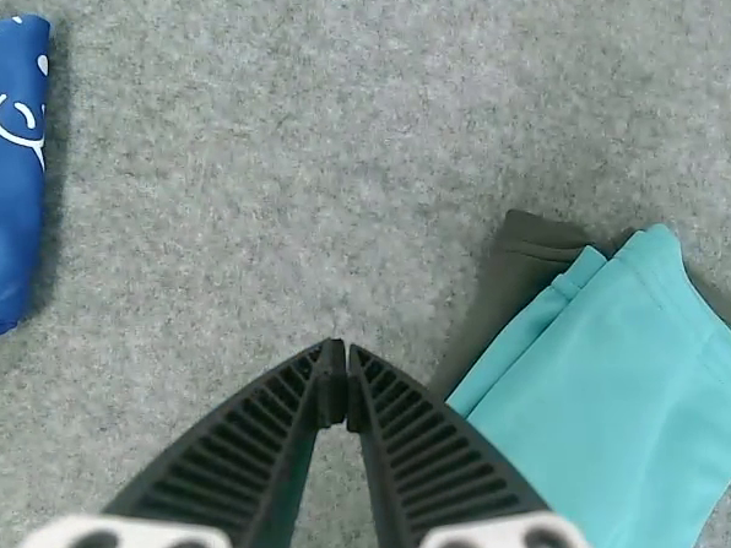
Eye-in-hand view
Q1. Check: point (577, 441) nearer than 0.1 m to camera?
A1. no

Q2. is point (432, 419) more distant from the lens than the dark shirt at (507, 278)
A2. no

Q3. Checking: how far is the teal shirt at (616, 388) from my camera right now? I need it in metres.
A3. 0.277

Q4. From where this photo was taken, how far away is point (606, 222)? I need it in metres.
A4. 0.319

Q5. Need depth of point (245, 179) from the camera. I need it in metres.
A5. 0.290

